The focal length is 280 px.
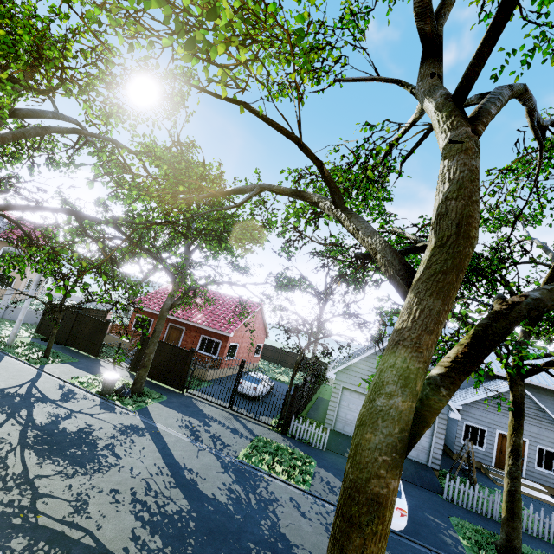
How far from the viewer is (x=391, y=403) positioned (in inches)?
94.2

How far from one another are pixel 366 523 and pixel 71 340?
76.7ft

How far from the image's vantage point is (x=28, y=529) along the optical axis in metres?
5.92

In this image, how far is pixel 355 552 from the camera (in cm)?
221

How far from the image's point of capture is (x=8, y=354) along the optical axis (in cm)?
1541

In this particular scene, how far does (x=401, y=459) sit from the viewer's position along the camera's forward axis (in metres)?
2.33

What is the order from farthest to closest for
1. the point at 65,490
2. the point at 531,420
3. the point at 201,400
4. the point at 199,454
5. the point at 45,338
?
the point at 45,338
the point at 531,420
the point at 201,400
the point at 199,454
the point at 65,490

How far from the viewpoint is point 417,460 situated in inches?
575

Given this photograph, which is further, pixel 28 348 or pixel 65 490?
pixel 28 348

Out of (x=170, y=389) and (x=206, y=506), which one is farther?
(x=170, y=389)

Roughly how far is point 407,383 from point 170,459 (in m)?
10.6

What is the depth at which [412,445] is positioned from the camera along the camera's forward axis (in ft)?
8.04

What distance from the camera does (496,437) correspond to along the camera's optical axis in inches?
702

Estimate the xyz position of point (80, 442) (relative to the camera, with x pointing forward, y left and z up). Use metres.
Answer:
(9.36, 6.65, -5.60)

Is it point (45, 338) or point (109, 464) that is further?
point (45, 338)

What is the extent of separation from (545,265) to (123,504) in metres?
16.8

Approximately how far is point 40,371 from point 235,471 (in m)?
11.8

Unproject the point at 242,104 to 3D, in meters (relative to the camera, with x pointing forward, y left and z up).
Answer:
(3.60, 0.44, 2.24)

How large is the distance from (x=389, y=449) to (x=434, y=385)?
72 centimetres

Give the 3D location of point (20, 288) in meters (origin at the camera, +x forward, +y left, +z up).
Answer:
(31.44, 29.13, -1.33)

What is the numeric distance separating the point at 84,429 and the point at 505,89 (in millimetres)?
14594

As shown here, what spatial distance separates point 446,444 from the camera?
19.6m

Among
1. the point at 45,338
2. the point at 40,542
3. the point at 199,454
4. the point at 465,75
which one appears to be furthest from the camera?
the point at 45,338
